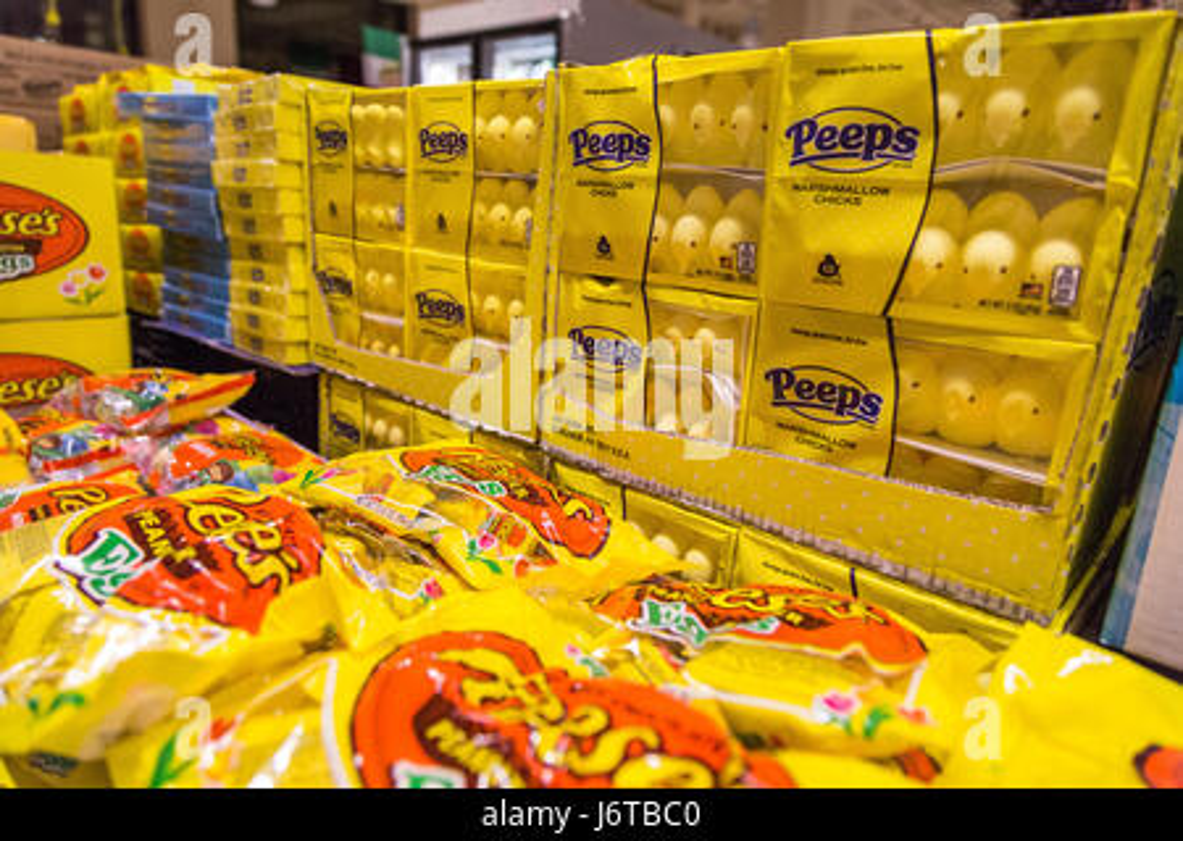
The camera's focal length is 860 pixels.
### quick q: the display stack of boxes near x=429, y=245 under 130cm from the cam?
yep

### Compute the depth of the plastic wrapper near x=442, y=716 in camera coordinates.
The camera is 29.4cm from the plastic wrapper near x=442, y=716.

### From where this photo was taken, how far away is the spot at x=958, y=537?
It's roughly 37.0cm from the lens.

